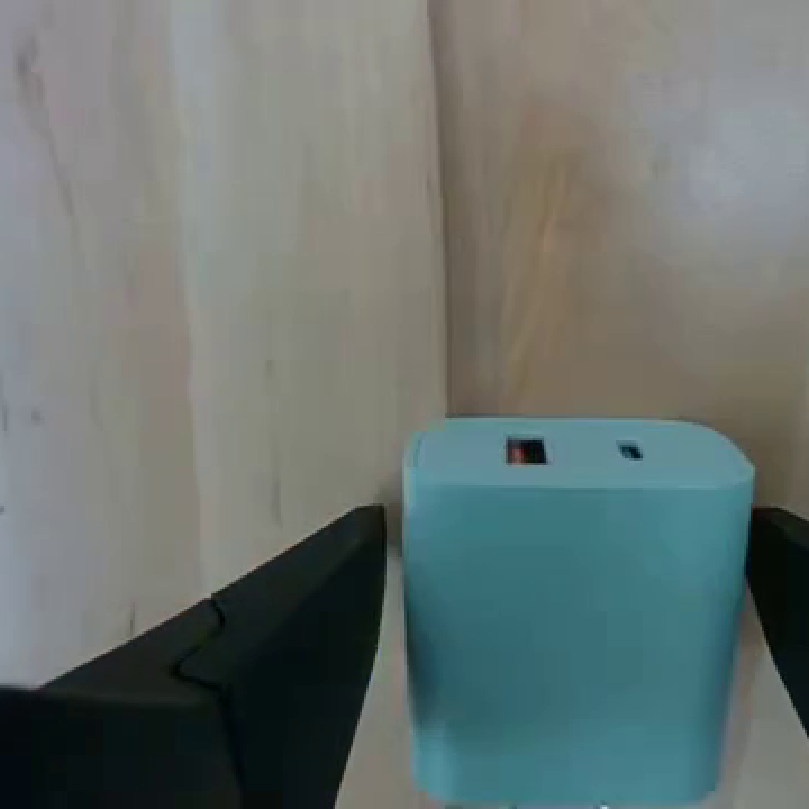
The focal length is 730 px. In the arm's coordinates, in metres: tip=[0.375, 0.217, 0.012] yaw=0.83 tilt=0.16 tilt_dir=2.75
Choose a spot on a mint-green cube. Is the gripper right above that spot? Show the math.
Mint-green cube: at (571, 605)
Going straight down, the gripper lands at: (572, 538)
Error right in the picture ≈ -0.001 m
Error up in the picture ≈ 0.001 m
Picture right, in the arm's axes = (cos(yaw), sin(yaw)) = (cos(0.83), sin(0.83)) = (0.675, 0.738)
Picture up, in the arm's axes = (-sin(yaw), cos(yaw)) = (-0.738, 0.675)
Move = error right × picture right + error up × picture up = -0.001 × (0.675, 0.738) + 0.001 × (-0.738, 0.675) = (-0.001, 0.000) m
New position = tip + move = (0.375, 0.217) + (-0.001, 0.000) = (0.374, 0.217) m
Length of the move = √((-0.001)² + 0.000²) = 0.001 m
Lined up (within 0.02 m)? 0.001 < 0.02, so yes
